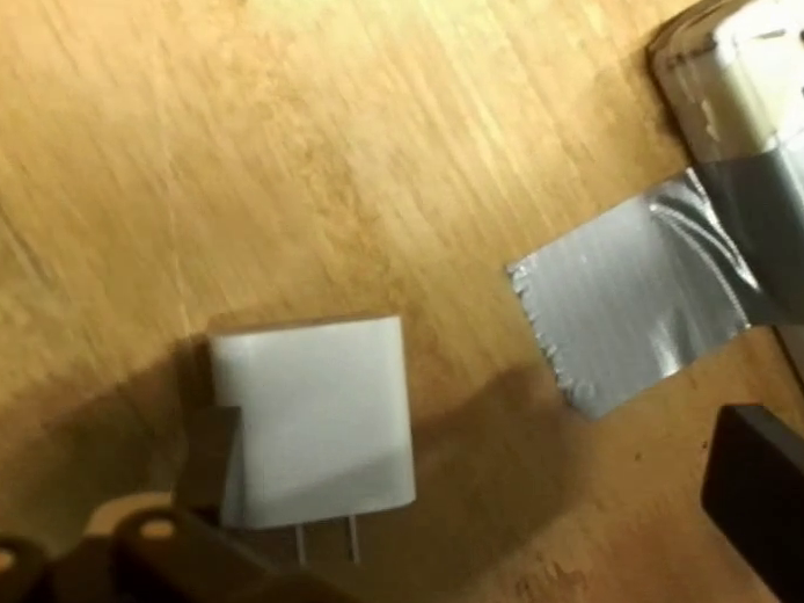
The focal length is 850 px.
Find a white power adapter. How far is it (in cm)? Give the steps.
Position in the image: (320, 420)
Opposite edges: (303, 325), (319, 520)
Size in the image = √((319 − 303)² + (520 − 325)²) = 196 px
Physical size ≈ 4.4 cm
Distance from the camera = focal length × physical size / size in the image = 850 × 4.4 / 196 = 19.1 cm
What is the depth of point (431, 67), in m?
0.20
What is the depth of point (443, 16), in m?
0.20
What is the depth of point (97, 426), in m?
0.20
